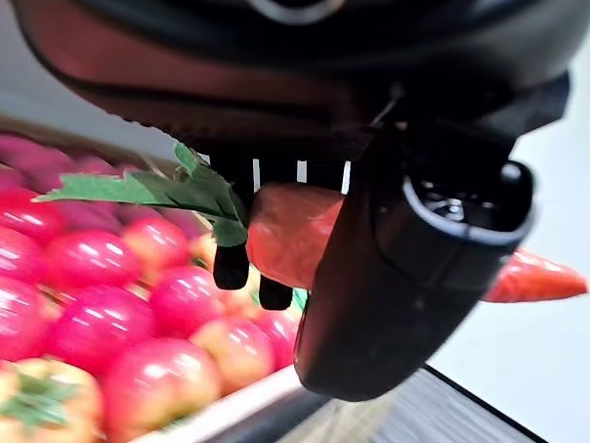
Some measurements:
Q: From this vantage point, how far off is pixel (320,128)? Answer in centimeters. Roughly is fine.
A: It's about 6 centimeters away.
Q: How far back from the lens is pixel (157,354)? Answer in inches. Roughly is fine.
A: Pixel (157,354) sits about 8 inches away.
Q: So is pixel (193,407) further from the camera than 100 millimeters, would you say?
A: Yes
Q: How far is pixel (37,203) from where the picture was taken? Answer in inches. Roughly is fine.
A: Approximately 12 inches.
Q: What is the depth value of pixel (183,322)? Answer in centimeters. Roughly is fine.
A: 26 centimeters from the camera.
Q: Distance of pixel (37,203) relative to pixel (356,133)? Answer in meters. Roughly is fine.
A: Just about 0.37 meters.
